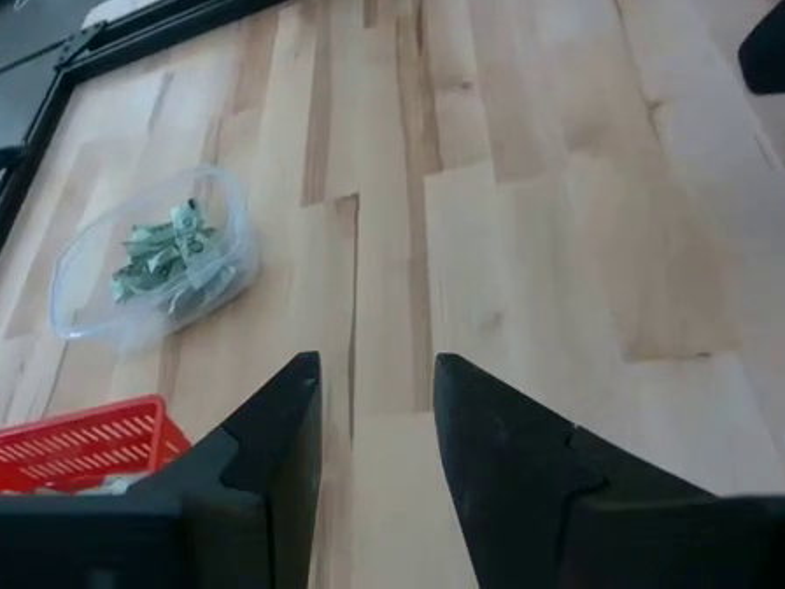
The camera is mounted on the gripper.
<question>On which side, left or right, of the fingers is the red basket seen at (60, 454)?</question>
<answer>left</answer>
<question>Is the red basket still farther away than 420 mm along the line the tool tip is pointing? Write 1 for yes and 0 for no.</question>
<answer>0</answer>
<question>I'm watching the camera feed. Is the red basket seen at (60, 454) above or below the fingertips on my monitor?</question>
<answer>below</answer>
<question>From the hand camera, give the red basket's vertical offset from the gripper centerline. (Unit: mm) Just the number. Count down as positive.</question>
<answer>147</answer>
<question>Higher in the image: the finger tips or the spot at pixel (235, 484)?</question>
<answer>the finger tips</answer>
